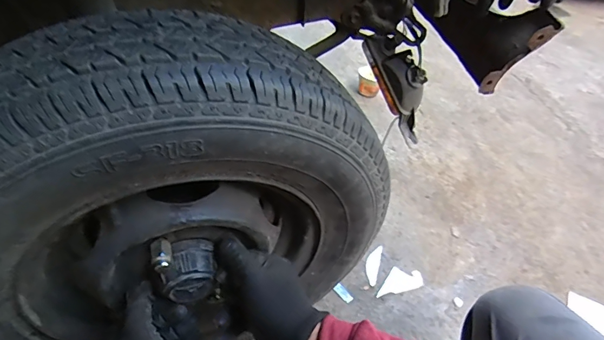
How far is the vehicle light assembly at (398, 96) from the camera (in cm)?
68.8
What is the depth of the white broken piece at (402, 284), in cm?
96.4
